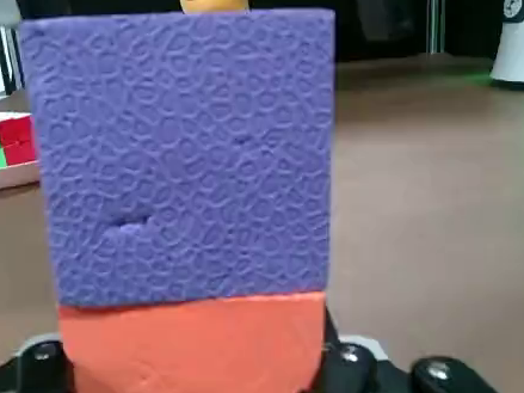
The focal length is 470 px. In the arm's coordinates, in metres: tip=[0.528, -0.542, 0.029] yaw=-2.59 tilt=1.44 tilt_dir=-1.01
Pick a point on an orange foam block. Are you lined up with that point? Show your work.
Orange foam block: at (213, 366)
Spot straight below the gripper: (222, 382)
Gap right in the image: about 0.006 m
Gap up in the image: about -0.048 m (as if seen from straight overhead; perspective puts the point's pixel above the landing spot)
Image right, in the arm's axes = (cos(yaw), sin(yaw)) = (cos(-2.59), sin(-2.59)) = (-0.852, -0.524)
Image up, in the arm's axes = (-sin(yaw), cos(yaw)) = (0.524, -0.852)
Move = gap right * image right + gap up * image up = 0.006 * (-0.852, -0.524) + (-0.048) * (0.524, -0.852) = (-0.030, 0.038) m
New position = tip + move = (0.528, -0.542) + (-0.030, 0.038) = (0.498, -0.504) m
Length of the move = sqrt((-0.030)^2 + 0.038^2) = 0.048 m
Lined up (within 0.02 m)? 0.048 >= 0.02, so no
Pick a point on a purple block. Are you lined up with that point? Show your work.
Purple block: at (183, 127)
Spot straight below the gripper: (222, 382)
Gap right in the image: about 0.006 m (as if seen from straight overhead; perspective puts the point's pixel left of the landing spot)
Gap up in the image: about -0.047 m (as if seen from straight overhead; perspective puts the point's pixel above the landing spot)
Image right, in the arm's axes = (cos(yaw), sin(yaw)) = (cos(-2.59), sin(-2.59)) = (-0.852, -0.524)
Image up, in the arm's axes = (-sin(yaw), cos(yaw)) = (0.524, -0.852)
Move = gap right * image right + gap up * image up = 0.006 * (-0.852, -0.524) + (-0.047) * (0.524, -0.852) = (-0.030, 0.037) m
New position = tip + move = (0.528, -0.542) + (-0.030, 0.037) = (0.498, -0.505) m
Length of the move = sqrt((-0.030)^2 + 0.037^2) = 0.048 m
Lined up (within 0.02 m)? 0.048 >= 0.02, so no
